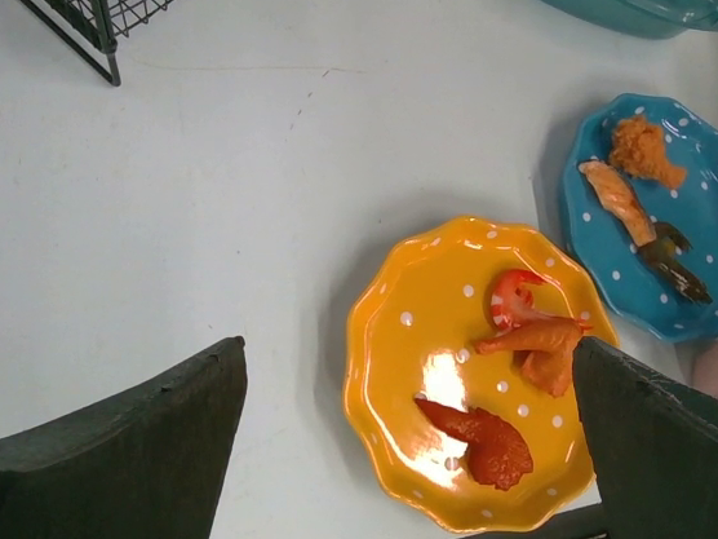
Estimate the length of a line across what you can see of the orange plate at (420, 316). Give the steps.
Real span ≈ 19.2 cm
Edge pixels: (447, 529), (502, 225)
Span in pixels = √((502 − 447)² + (529 − 225)²) = 309 px
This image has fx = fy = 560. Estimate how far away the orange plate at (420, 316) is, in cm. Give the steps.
Distance from the camera = focal length × real span / span in pixels = 560 × 19.2 / 309 = 34.8 cm
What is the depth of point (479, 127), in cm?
40.4
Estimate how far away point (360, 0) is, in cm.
38.6
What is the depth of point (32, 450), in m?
0.074
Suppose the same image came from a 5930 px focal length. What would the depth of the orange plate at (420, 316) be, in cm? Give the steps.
Distance from the camera = focal length × real span / span in pixels = 5930 × 19.2 / 309 = 368.5 cm
